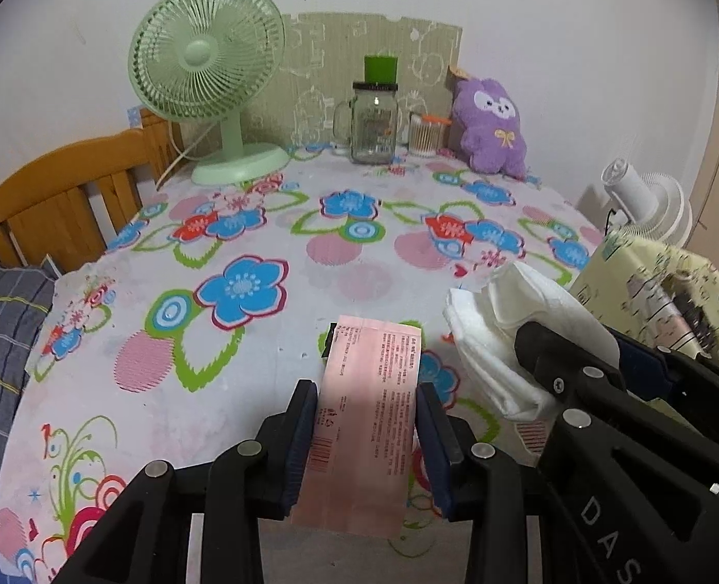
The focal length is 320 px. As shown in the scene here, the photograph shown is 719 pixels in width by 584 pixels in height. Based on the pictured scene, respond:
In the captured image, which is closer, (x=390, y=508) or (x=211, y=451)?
(x=390, y=508)

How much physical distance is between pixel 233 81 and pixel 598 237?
556mm

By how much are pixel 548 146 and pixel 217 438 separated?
844mm

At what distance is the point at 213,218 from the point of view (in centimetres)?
35.6

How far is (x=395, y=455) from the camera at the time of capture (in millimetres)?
103

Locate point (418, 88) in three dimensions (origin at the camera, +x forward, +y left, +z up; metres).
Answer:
(0.535, -0.116, 0.411)

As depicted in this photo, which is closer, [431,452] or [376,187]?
[431,452]

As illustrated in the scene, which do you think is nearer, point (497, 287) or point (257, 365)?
point (497, 287)

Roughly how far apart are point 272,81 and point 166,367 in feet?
1.804

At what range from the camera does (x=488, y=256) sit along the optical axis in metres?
0.307

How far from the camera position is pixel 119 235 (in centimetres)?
33.6

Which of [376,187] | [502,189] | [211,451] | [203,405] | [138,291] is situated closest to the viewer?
[211,451]

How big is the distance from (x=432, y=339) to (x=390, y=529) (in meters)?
0.151

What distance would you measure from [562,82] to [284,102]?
628 mm

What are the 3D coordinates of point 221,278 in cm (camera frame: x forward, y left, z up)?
(26.8, 12.5, 1.3)

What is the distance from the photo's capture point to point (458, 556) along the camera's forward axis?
0.369 feet

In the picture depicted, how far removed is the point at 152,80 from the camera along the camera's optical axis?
0.928ft

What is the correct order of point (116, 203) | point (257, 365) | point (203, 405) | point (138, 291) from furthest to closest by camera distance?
point (116, 203) → point (138, 291) → point (257, 365) → point (203, 405)

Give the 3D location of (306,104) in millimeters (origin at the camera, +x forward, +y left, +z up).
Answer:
(538, 104, 369)

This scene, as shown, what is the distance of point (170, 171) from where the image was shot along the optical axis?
0.534 metres

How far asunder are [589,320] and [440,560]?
0.132m

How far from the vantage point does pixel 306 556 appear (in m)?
0.113

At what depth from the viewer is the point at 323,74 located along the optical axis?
50.2cm
